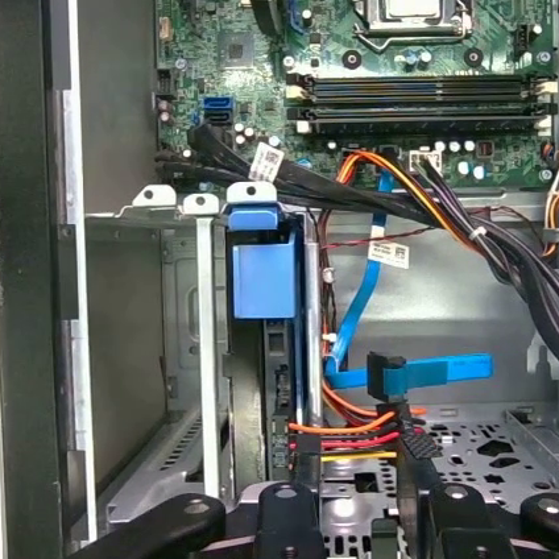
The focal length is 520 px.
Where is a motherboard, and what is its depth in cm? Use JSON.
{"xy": [323, 46], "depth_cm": 32.5}
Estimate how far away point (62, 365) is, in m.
0.17
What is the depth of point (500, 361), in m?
0.35
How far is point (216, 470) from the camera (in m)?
0.19
